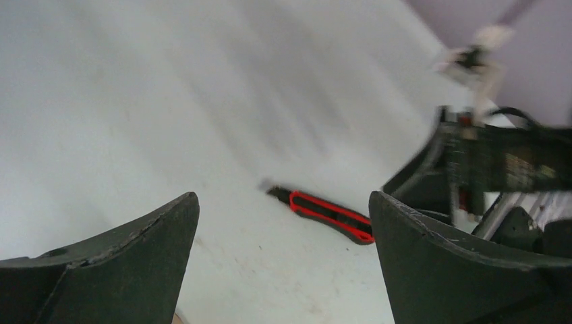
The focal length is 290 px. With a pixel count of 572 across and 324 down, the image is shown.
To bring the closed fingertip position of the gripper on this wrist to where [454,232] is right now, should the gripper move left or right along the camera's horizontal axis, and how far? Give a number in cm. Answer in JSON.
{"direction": "right", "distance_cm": 5.6}

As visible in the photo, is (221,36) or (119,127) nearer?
(119,127)

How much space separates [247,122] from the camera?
0.43 metres

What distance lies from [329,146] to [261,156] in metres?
0.11

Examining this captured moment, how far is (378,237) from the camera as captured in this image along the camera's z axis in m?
0.13

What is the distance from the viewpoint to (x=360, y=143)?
0.47 meters

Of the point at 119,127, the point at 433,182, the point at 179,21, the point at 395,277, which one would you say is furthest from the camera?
the point at 179,21

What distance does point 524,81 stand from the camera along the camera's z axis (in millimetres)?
572

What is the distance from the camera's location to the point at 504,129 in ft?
0.79

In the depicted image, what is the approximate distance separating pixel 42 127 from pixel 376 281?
47.8 centimetres

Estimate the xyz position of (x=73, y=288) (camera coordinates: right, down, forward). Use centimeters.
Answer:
(-4.6, 2.7, 6.2)

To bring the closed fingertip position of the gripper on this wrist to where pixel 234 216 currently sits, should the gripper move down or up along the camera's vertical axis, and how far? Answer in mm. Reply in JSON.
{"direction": "down", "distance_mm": 53}

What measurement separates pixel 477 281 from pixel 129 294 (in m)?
0.09

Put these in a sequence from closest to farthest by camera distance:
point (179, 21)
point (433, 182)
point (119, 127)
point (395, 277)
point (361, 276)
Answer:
1. point (395, 277)
2. point (433, 182)
3. point (119, 127)
4. point (361, 276)
5. point (179, 21)

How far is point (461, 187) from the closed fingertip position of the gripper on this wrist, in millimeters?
175

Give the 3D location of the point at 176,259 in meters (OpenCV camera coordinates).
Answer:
(-0.046, 0.040, 0.118)

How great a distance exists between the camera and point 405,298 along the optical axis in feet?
0.34

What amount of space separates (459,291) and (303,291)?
334 millimetres

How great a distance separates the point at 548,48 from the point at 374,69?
0.31 meters

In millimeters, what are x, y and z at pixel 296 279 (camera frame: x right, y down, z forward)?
(11, 152, 379)

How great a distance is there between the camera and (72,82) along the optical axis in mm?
376

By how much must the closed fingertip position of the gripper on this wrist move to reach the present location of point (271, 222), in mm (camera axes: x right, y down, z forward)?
(-20, 63, 243)

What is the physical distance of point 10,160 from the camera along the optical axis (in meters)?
0.33

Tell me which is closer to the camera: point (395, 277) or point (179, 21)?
point (395, 277)

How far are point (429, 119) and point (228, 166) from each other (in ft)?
1.23

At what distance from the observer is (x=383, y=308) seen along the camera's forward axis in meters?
0.40

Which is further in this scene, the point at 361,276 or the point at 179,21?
the point at 179,21
